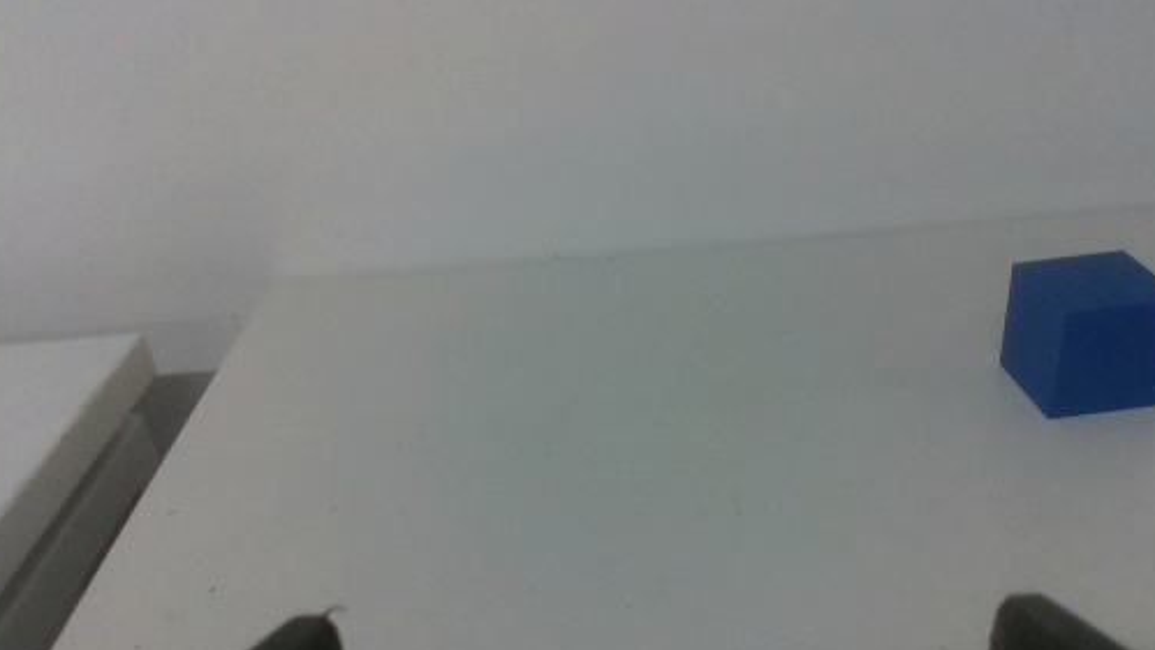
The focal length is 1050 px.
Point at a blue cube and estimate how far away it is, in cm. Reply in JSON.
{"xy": [1093, 311], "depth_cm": 40.7}
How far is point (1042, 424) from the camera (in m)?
0.43
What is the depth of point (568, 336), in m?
0.53
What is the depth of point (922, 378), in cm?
47.1
